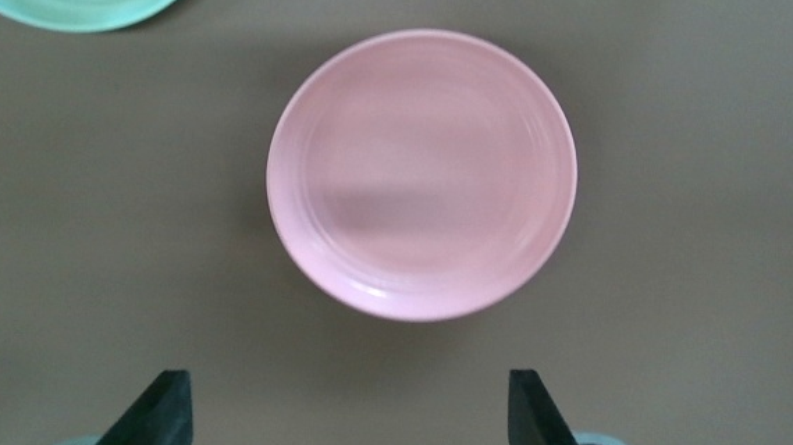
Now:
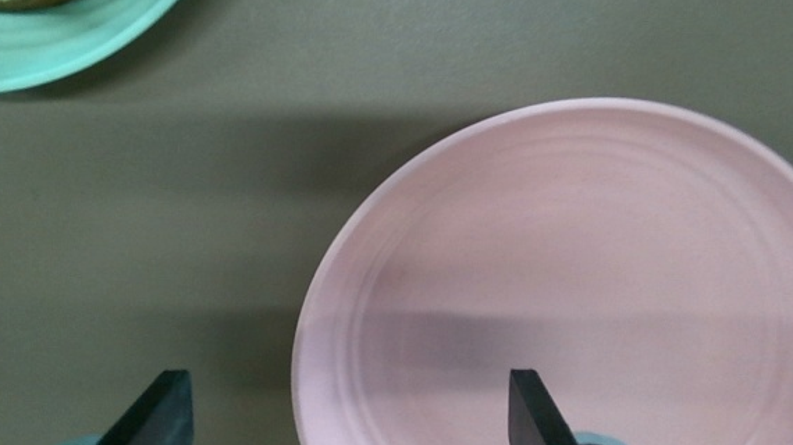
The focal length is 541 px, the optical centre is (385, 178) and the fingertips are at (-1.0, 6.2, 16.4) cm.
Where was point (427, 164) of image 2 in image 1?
[331, 70]
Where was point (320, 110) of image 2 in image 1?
[275, 39]
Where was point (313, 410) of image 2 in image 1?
[288, 226]
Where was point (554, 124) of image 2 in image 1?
[403, 45]
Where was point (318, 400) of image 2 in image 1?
[290, 219]
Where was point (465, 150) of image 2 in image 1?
[351, 63]
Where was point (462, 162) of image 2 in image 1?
[352, 69]
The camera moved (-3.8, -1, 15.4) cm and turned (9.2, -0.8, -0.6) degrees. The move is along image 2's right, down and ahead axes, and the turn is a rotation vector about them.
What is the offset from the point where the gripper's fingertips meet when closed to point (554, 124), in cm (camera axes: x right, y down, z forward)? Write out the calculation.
Match in image 1: (403, 45)
Lens distortion: small
With the camera's turn undone = (403, 45) rotated by (-9.2, 0.8, 0.6) degrees = (411, 135)
Parallax in x = 411 - 554 = -143 px
Pixels from centre = 411 - 385 = 26 px
Depth = (focal length · move right - pixels from centre · move ahead) / parallax = (541 · (-3.8) - 26 · 15.4) / (-143) = (-2055.8 - 400.4) / (-143) = -2456.2 / (-143) = 17.2 cm
Right of the camera = (x - centre x) · depth / focal length = (554 - 385) · 17.2 / 541 = 5.4 cm
Down from the camera = (y - centre y) · depth / focal length = (124 - 178) · 17.2 / 541 = -1.7 cm
From the fingertips = (right, down, depth) - fingertips = (5.4, -1.7, 17.2) - (-1.0, 6.2, 16.4) = (6.4, -7.9, 0.8) cm
Between the fingers? no
